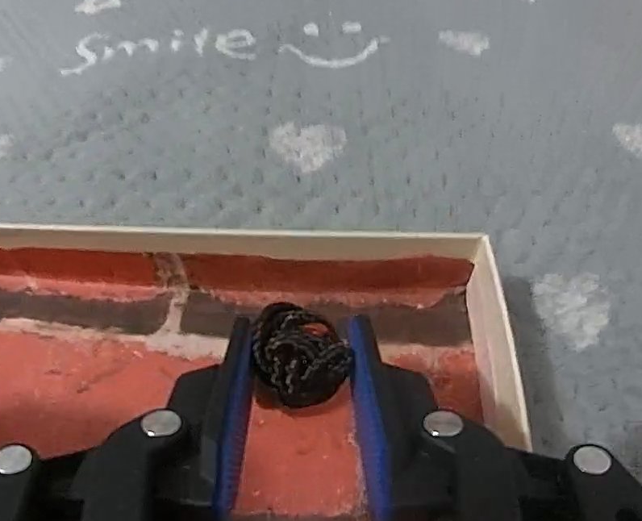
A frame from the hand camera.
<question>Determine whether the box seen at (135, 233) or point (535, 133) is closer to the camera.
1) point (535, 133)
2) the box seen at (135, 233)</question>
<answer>2)</answer>
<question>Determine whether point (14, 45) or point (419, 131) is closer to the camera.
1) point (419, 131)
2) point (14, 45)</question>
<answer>1)</answer>
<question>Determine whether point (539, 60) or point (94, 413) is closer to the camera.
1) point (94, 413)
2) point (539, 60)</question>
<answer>1)</answer>
